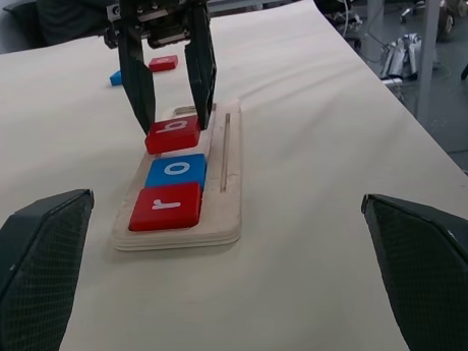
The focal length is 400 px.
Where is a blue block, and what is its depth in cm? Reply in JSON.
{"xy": [187, 168], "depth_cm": 22.0}
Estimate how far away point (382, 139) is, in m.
0.243
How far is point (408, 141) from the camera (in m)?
0.236
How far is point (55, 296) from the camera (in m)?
0.076
